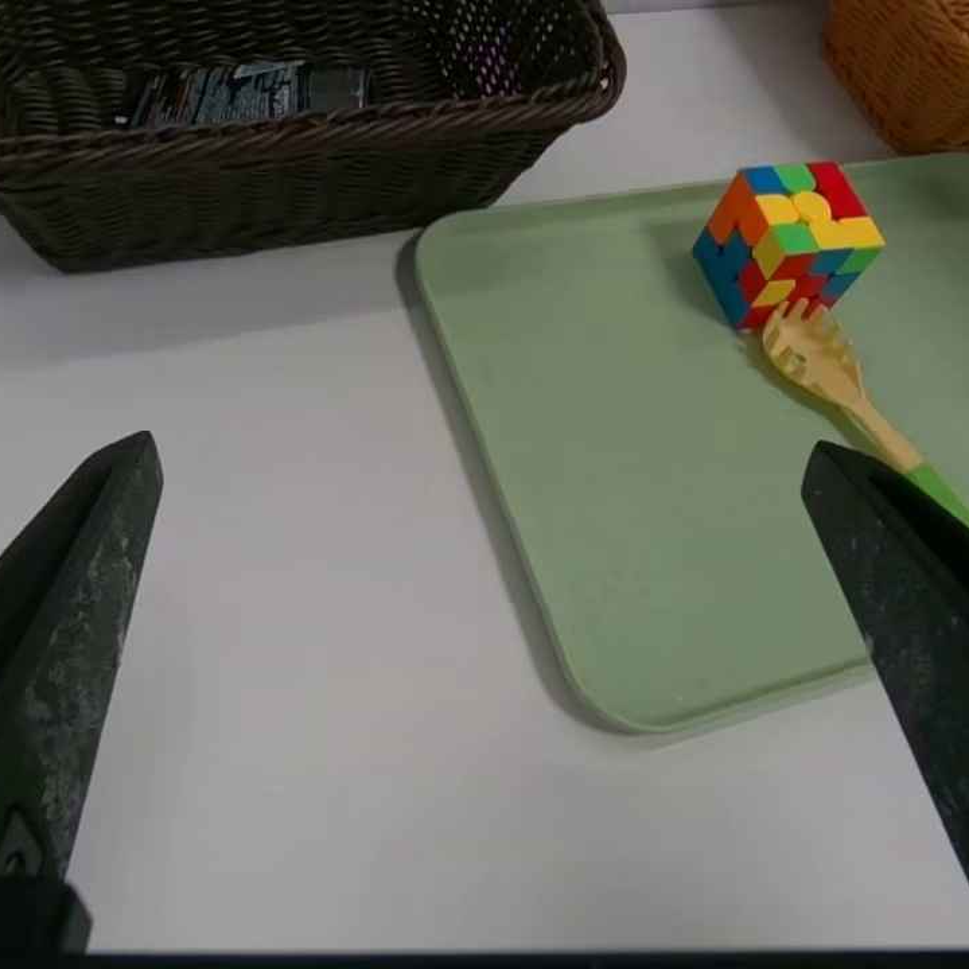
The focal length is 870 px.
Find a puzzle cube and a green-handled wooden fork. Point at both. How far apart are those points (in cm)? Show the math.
Puzzle cube: pixel (786, 244), depth ≈ 39.0 cm
Green-handled wooden fork: pixel (805, 345), depth ≈ 42.6 cm
Difference in the image plane ≈ 4.7 cm
Depth difference = 42.6 - 39.0 = 3.6 cm
Straight-line distance = √(difference in the image plane² + depth difference²) = √(4.7² + 3.6²) = 5.9 cm
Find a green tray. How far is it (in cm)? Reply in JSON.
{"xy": [643, 428], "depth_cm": 39.9}
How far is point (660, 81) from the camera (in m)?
0.529
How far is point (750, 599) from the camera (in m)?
0.365
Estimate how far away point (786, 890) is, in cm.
31.3
